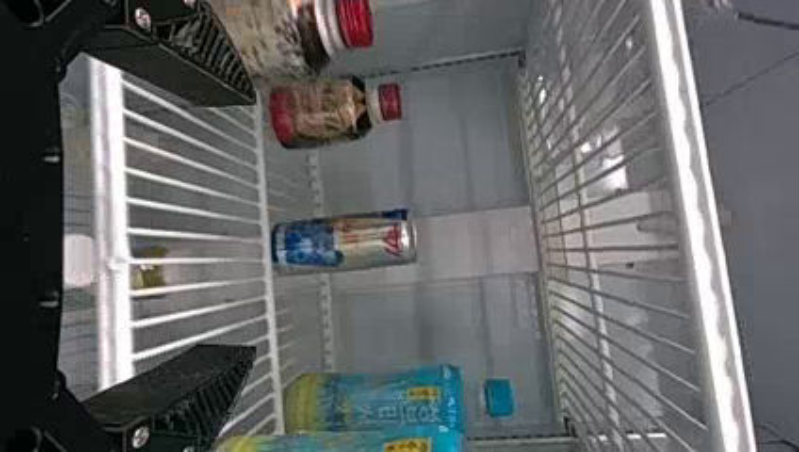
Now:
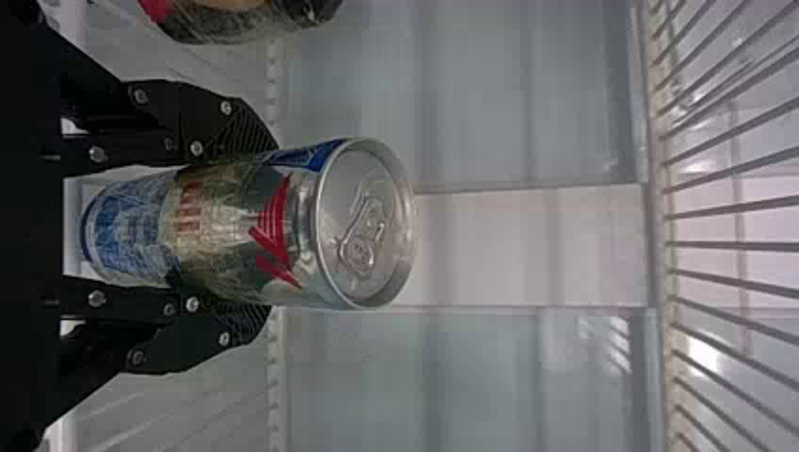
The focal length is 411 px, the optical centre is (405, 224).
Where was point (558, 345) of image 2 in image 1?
[494, 298]
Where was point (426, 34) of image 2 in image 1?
[406, 121]
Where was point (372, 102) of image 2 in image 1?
[376, 162]
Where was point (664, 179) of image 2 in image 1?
[539, 203]
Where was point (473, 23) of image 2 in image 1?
[434, 115]
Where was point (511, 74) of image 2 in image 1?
[457, 144]
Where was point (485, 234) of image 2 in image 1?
[449, 237]
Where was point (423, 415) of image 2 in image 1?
[419, 348]
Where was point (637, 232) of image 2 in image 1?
[529, 231]
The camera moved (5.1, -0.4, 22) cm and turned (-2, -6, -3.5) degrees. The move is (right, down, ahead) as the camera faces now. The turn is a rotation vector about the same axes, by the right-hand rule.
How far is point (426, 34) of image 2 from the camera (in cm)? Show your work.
Match in image 1: (406, 121)
Lens distortion: small
Without the rotation = (406, 121) rotated by (2, 6, 3.5) degrees = (456, 106)
Shift in y = 106 − 34 = 72 px
Pixels from centre = 106 − 224 = -118 px
Depth = (focal length × move down − pixels from centre × move ahead) ÷ shift = (411 × (-0.4) − (-118) × 22) ÷ 72 = (-164.4 − (-2596)) ÷ 72 = 2431.6 ÷ 72 = 33.8 cm
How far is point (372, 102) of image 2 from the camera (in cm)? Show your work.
Match in image 1: (376, 162)
Lens distortion: small
Without the rotation = (376, 162) rotated by (2, 6, 3.5) degrees = (423, 147)
Shift in x = 423 − 372 = 51 px
Pixels from centre = 423 − 405 = 18 px
Depth = (focal length × move right − pixels from centre × move ahead) ÷ shift = (411 × 5.1 − 18 × 22) ÷ 51 = (2096.1 − 396) ÷ 51 = 1700.1 ÷ 51 = 33.3 cm
